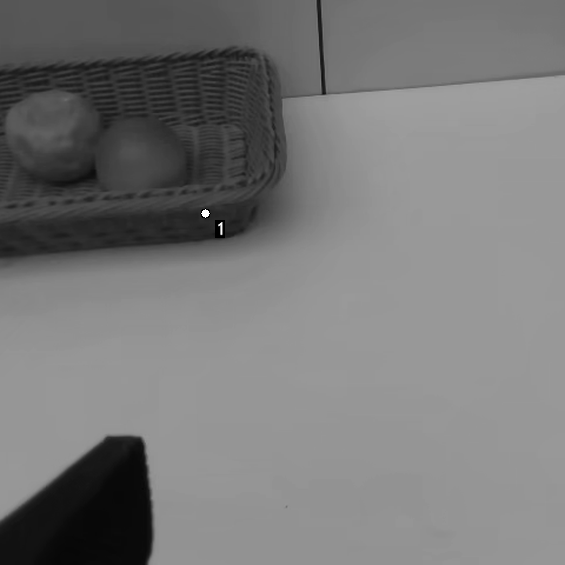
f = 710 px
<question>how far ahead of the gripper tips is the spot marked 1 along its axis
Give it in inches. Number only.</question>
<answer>15.6</answer>
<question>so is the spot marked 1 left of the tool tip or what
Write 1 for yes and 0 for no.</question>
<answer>1</answer>
